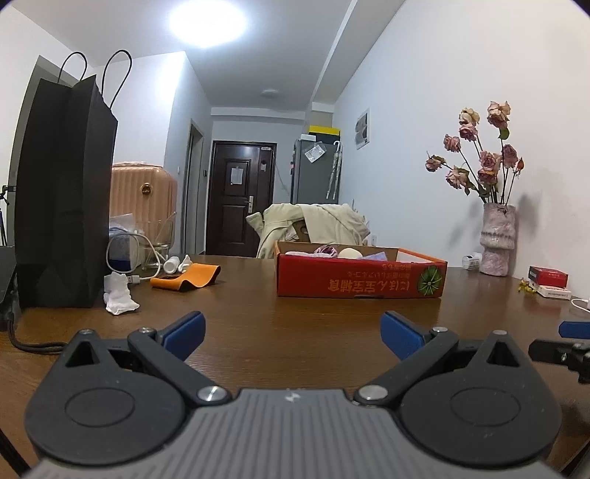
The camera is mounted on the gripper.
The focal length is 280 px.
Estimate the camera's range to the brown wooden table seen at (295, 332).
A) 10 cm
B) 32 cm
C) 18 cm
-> B
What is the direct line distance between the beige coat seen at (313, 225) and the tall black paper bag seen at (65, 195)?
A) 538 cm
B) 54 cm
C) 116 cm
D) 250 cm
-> C
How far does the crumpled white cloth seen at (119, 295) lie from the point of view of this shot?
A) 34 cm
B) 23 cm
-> A
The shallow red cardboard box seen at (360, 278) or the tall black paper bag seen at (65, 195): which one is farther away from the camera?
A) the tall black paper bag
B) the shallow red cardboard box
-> B
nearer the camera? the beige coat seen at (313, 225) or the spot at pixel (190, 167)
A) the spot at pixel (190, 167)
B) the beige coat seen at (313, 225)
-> B
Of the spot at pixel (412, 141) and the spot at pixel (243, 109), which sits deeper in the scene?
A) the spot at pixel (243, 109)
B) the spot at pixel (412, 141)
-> A
